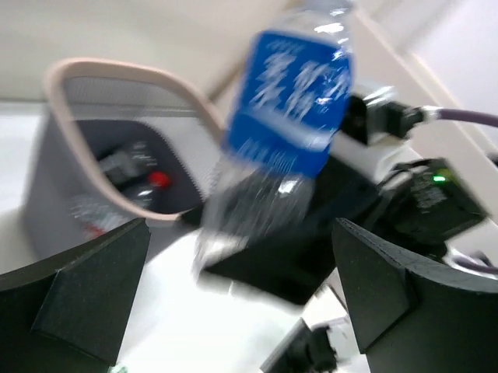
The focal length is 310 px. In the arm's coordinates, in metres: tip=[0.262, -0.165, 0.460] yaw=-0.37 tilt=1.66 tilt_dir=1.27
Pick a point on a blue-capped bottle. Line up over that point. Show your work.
Blue-capped bottle: pixel (291, 105)
Where the gripper would land: below the image
Error right in the image: about -0.004 m
Error up in the image: about 0.043 m
Image right, in the arm's axes = (cos(yaw), sin(yaw)) = (cos(-0.37), sin(-0.37)) = (0.932, -0.362)
Image up, in the arm's axes = (-sin(yaw), cos(yaw)) = (0.362, 0.932)
Move = error right * image right + error up * image up = -0.004 * (0.932, -0.362) + 0.043 * (0.362, 0.932) = (0.012, 0.042) m
New position = tip + move = (0.262, -0.165) + (0.012, 0.042) = (0.274, -0.123) m
Distance to move = sqrt(0.012^2 + 0.042^2) = 0.044 m
Lined up before the move (within 0.02 m)? 0.044 >= 0.02, so no
